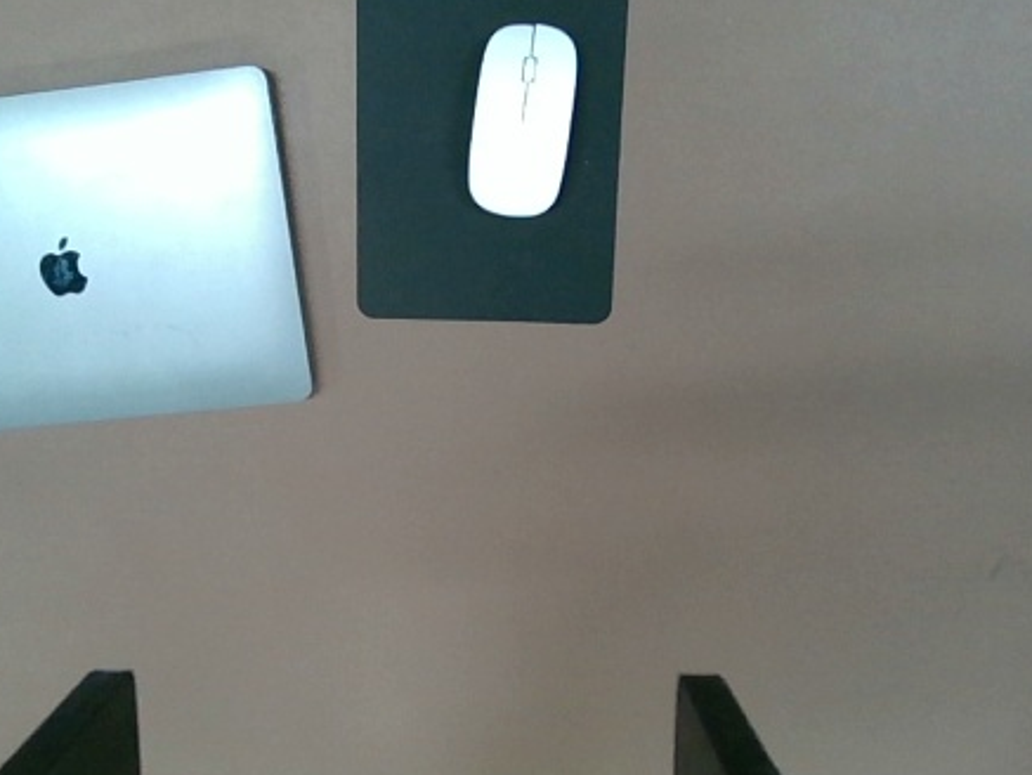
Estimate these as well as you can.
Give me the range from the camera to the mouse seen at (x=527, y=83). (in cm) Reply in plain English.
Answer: The mouse seen at (x=527, y=83) has a depth from the camera of 54.4 centimeters.
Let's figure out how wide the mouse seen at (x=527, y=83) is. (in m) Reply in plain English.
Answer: The physical width of the mouse seen at (x=527, y=83) comes out to 0.058 meters.
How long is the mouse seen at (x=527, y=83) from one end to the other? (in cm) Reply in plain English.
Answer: End to end, the mouse seen at (x=527, y=83) spans about 11.4 centimeters.
